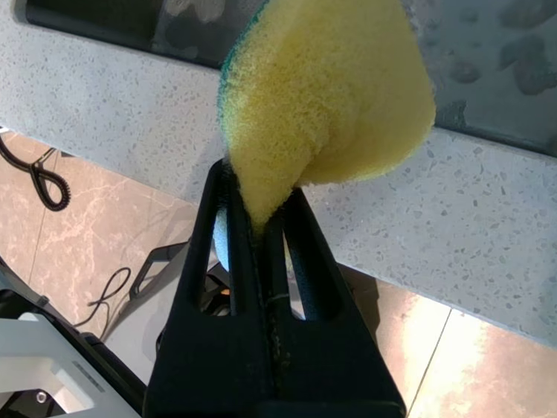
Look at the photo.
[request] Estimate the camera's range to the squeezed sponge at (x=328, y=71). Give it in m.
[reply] roughly 0.116 metres
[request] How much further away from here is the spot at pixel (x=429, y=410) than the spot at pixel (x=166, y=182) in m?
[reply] roughly 0.823 metres
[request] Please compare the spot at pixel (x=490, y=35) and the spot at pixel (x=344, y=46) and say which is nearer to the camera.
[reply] the spot at pixel (x=344, y=46)
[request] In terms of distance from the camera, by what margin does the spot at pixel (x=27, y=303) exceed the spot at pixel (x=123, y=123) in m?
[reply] roughly 0.080 metres
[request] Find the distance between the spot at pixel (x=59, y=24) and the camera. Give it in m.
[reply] roughly 0.459 metres
